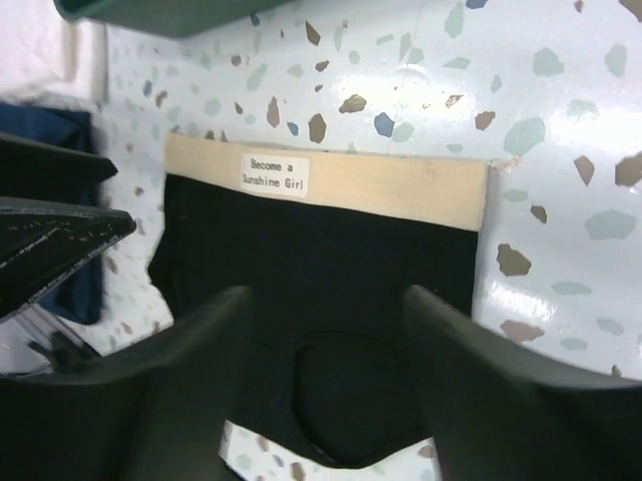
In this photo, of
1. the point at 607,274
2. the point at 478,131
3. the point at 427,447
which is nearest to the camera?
the point at 607,274

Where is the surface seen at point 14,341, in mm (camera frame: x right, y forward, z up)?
(-525, 651, -158)

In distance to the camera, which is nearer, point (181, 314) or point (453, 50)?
point (453, 50)

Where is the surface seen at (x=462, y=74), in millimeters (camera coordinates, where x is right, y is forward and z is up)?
(72, 210, 92)

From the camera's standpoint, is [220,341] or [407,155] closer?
[220,341]

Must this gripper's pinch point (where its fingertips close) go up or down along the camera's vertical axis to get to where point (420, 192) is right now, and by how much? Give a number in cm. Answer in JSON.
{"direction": "up", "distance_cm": 5.0}

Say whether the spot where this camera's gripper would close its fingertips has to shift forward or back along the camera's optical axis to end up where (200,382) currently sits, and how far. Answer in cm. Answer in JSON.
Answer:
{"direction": "back", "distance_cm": 5.9}

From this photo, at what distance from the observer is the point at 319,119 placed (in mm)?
264

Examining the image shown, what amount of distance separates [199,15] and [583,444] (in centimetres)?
31.7

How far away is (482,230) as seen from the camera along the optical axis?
21.7cm

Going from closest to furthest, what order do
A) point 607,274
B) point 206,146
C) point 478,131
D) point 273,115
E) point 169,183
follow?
point 607,274 < point 478,131 < point 273,115 < point 206,146 < point 169,183

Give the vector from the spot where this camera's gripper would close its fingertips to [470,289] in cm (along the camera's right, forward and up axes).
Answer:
(8.1, 7.2, -0.6)

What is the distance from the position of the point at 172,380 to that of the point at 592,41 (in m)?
0.217

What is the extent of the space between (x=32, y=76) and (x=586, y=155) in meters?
0.553

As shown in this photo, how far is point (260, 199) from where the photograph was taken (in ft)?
0.979

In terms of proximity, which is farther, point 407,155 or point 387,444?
point 387,444

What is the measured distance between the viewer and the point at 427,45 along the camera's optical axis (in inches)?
8.58

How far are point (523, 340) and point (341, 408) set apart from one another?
0.451ft

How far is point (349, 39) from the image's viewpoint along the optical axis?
24.3 cm

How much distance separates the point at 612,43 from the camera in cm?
17.4

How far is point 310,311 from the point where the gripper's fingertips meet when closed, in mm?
142

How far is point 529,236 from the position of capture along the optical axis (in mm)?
204

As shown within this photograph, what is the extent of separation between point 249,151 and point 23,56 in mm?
361

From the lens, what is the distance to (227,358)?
112 millimetres

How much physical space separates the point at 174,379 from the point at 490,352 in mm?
65

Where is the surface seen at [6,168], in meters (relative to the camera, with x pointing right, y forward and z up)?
(-0.210, 0.254, 0.051)

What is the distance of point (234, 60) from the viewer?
0.298m
